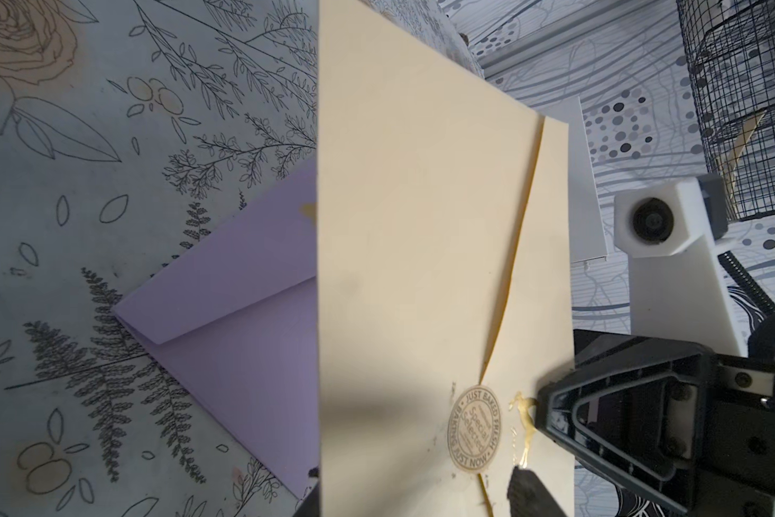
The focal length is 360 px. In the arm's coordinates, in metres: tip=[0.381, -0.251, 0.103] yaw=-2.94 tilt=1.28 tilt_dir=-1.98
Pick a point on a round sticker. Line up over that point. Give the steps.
Round sticker: at (476, 441)
Where the gripper would land: (415, 486)
Offset right in the image ≈ 0.023 m
Offset up in the image ≈ 0.012 m
Image right, in the arm's axes = (cos(yaw), sin(yaw)) = (cos(-2.94), sin(-2.94)) = (-0.980, -0.200)
Image up, in the arm's axes = (-sin(yaw), cos(yaw)) = (0.200, -0.980)
Move = offset right · image right + offset up · image up = 0.023 · (-0.980, -0.200) + 0.012 · (0.200, -0.980) = (-0.020, -0.016) m
Goal = tip + move = (0.381, -0.251) + (-0.020, -0.016) = (0.361, -0.267) m
Length of the move = √((-0.020)² + (-0.016)²) = 0.026 m
Lined up to begin with (within 0.02 m)? 0.026 ≥ 0.02, so no
